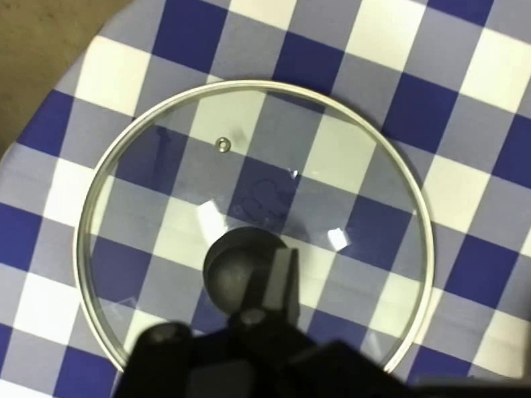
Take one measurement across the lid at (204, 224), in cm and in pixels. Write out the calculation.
Actual span ≈ 24.2 cm
Opposite edges: (79, 224), (430, 226)
Span in pixels = √((430 − 79)² + (226 − 224)²) = 351 px
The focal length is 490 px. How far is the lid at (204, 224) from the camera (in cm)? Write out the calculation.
Depth = focal length × actual span ÷ span in pixels = 490 × 24.2 ÷ 351 = 33.8 cm
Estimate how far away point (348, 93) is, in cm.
32.5
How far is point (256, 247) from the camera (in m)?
0.29
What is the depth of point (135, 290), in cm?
35.0
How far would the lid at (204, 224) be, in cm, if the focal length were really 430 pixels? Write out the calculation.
Depth = focal length × actual span ÷ span in pixels = 430 × 24.2 ÷ 351 = 29.6 cm
